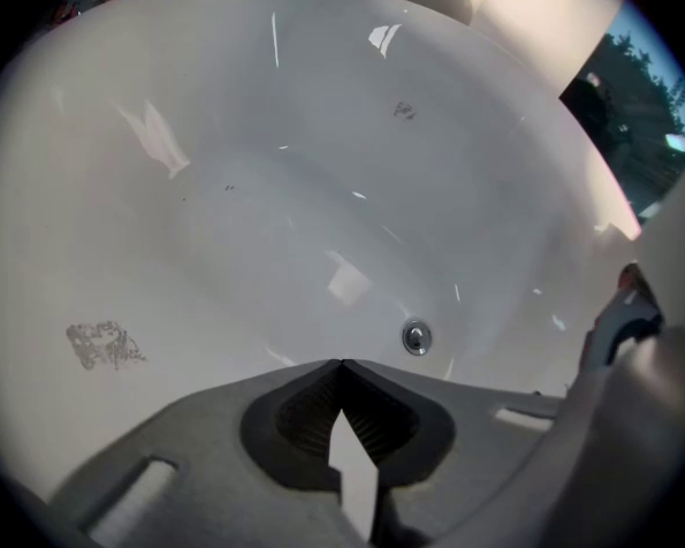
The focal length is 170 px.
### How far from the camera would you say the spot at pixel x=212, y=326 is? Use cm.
26.8 centimetres

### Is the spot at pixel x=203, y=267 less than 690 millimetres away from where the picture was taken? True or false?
true

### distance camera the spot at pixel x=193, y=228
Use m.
0.299 metres

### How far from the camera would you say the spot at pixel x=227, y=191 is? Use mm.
335 millimetres

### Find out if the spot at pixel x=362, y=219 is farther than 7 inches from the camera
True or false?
true

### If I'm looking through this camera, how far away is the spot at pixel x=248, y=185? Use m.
0.347 metres

